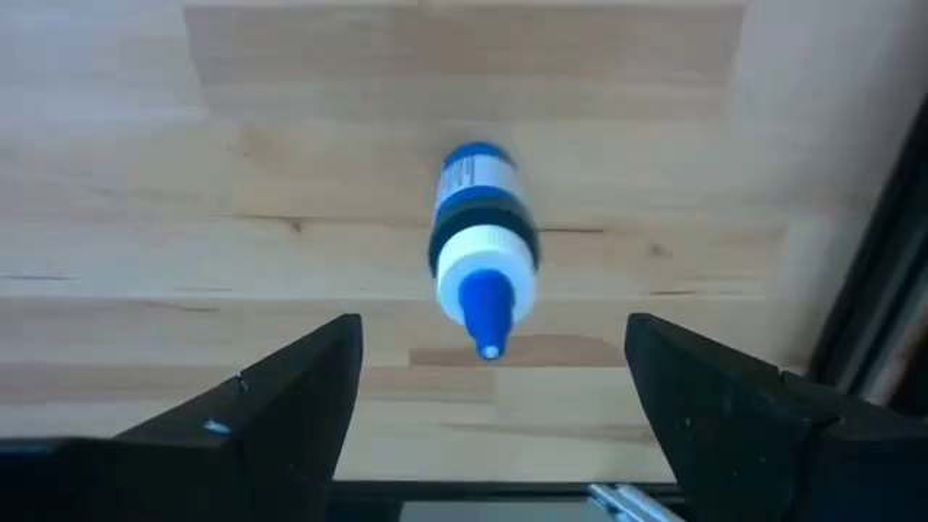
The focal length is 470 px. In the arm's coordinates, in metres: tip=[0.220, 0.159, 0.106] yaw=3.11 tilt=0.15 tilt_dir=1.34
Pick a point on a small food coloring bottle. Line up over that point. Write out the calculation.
Small food coloring bottle: pixel (486, 261)
Spot straight below the gripper: (502, 268)
Offset right in the picture ≈ -0.004 m
Offset up in the picture ≈ 0.002 m
Picture right, in the arm's axes = (cos(yaw), sin(yaw)) = (cos(3.11), sin(3.11)) = (-1.000, 0.032)
Picture up, in the arm's axes = (-sin(yaw), cos(yaw)) = (-0.032, -1.000)
Move = offset right × picture right + offset up × picture up = -0.004 × (-1.000, 0.032) + 0.002 × (-0.032, -1.000) = (0.004, -0.002) m
New position = tip + move = (0.220, 0.159) + (0.004, -0.002) = (0.224, 0.157) m
Length of the move = √(0.004² + (-0.002)²) = 0.004 m
Lined up already (within 0.02 m)? 0.004 < 0.02, so yes
